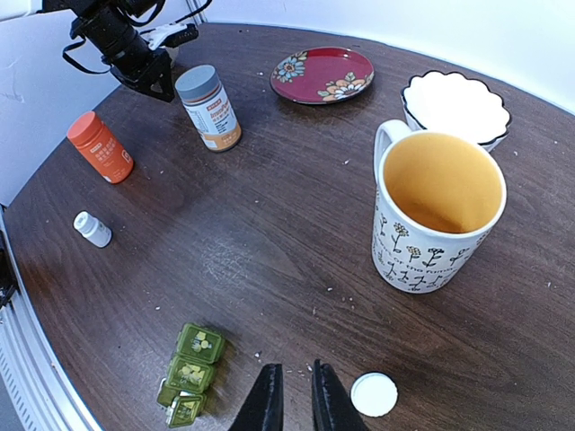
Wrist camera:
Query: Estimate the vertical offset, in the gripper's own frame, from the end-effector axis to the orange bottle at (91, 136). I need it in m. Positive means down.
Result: -0.045
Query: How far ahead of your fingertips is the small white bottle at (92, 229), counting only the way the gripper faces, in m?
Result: 0.227
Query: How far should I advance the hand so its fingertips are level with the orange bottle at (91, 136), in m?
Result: 0.284
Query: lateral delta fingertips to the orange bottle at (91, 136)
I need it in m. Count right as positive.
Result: -0.268
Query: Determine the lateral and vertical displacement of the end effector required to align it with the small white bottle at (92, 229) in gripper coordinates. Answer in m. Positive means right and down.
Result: [-0.251, 0.062]
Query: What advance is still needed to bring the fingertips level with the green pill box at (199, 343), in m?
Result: 0.115
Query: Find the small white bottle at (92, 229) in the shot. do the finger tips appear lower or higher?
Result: lower
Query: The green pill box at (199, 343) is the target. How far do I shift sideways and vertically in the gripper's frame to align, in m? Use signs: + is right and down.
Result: [-0.084, 0.117]
